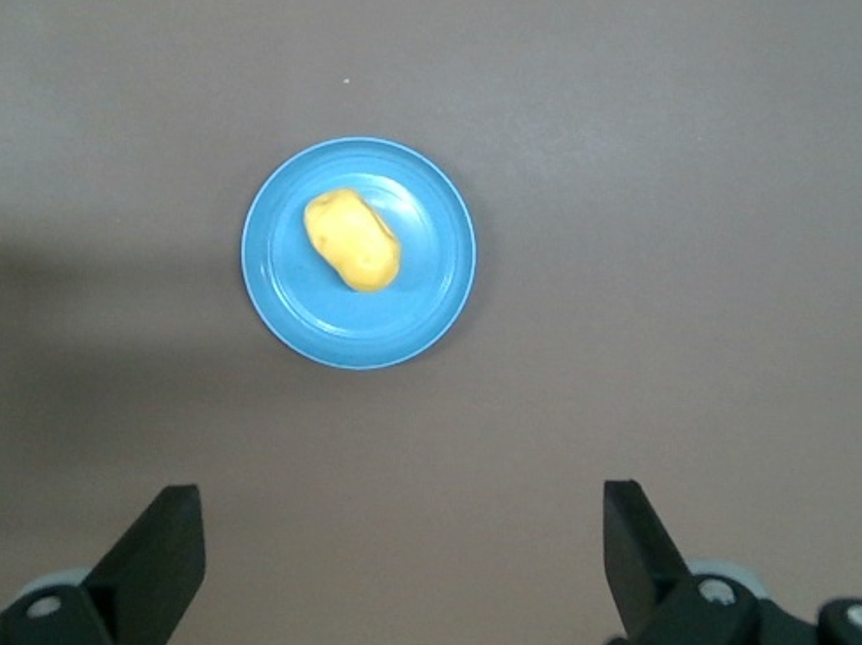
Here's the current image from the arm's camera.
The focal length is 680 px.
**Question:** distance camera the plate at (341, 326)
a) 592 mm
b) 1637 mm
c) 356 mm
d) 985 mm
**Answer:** a

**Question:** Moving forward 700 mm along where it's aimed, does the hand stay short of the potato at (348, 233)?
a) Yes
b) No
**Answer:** b

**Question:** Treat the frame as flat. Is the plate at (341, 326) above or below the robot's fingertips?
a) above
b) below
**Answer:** a

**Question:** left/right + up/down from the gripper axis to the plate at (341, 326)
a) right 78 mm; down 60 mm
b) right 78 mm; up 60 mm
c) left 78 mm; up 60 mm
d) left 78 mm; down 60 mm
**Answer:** d

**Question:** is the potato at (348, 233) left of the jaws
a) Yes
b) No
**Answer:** a

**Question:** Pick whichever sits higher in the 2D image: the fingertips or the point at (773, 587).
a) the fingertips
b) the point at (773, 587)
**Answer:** a

